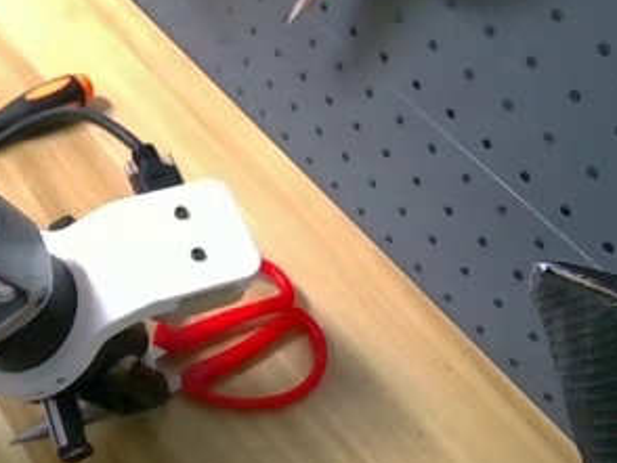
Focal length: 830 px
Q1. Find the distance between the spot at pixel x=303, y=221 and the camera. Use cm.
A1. 51.3

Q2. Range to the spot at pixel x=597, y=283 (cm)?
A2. 9.4

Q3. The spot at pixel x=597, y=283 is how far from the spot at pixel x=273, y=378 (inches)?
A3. 13.9

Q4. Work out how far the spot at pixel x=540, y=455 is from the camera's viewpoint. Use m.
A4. 0.443

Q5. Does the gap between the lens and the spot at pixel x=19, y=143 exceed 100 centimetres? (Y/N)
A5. N

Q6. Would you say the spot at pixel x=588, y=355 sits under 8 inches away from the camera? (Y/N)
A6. Y

